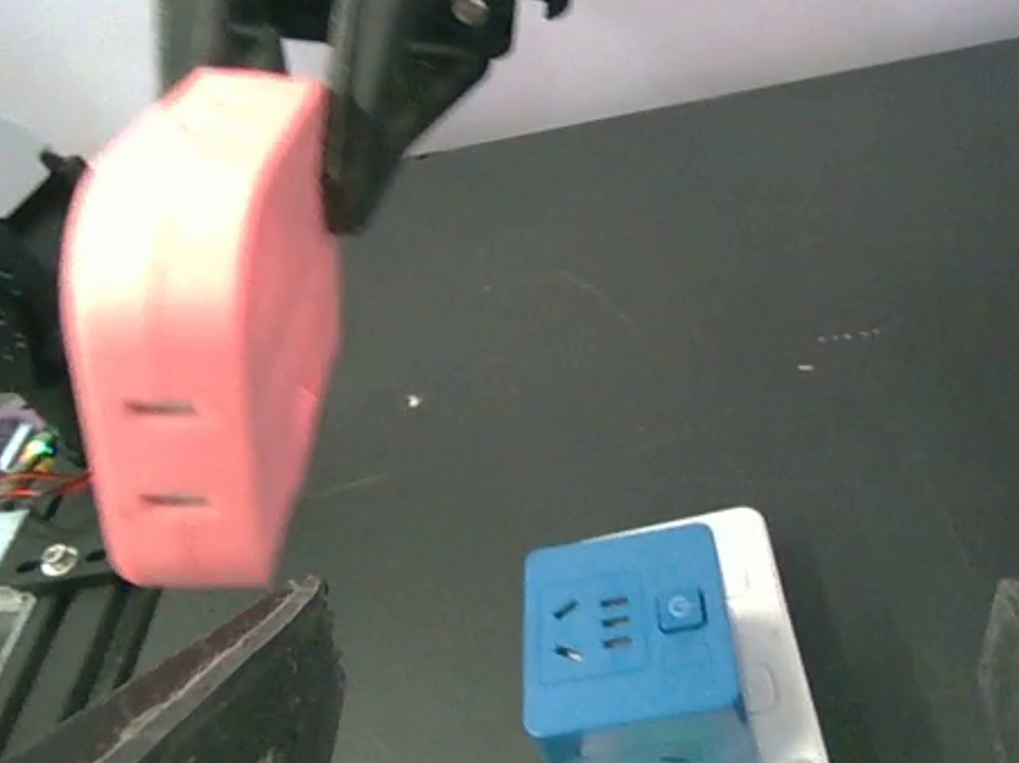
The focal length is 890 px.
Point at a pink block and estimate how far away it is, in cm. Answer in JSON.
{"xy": [202, 256], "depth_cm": 9.0}
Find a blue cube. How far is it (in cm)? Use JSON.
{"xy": [638, 723], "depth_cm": 23.1}
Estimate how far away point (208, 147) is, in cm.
10.0
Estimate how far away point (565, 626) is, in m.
0.253
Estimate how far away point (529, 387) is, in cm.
45.4
